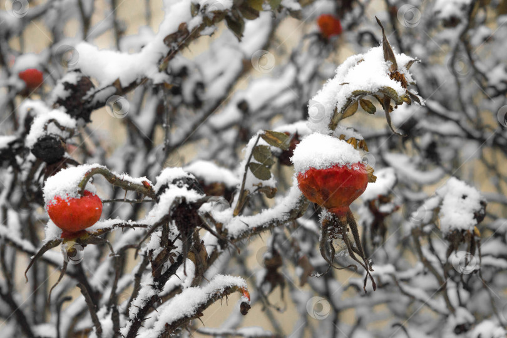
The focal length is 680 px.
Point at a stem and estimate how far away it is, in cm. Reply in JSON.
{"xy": [242, 189], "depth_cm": 24.2}
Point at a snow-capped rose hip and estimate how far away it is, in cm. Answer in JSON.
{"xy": [333, 190], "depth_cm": 21.9}
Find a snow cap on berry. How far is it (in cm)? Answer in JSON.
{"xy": [323, 153], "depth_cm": 21.9}
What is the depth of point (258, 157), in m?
0.25
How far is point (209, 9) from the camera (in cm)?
29.8
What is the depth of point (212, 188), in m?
0.31
